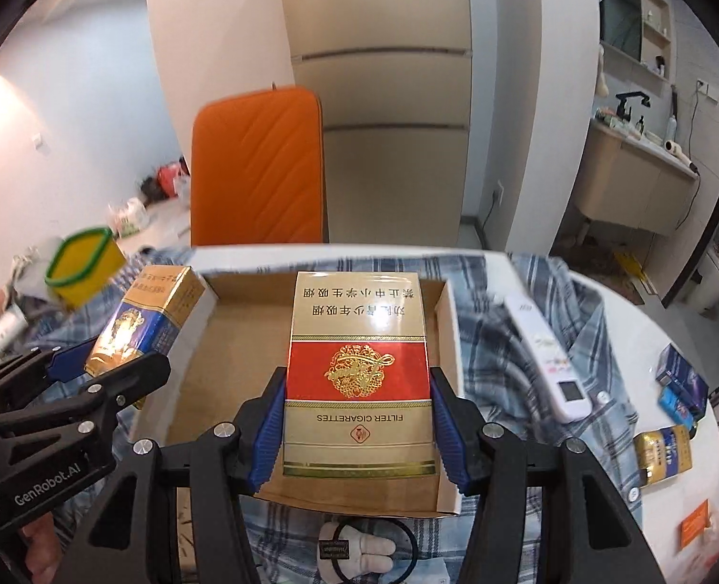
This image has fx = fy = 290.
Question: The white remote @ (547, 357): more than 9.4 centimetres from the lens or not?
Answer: Yes.

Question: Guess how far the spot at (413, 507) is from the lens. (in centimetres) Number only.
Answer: 15.6

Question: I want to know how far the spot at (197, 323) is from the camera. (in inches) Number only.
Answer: 10.1

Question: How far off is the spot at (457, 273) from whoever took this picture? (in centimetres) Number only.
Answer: 30.5

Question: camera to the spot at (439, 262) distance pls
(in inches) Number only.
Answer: 12.6

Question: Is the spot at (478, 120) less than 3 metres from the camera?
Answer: Yes.

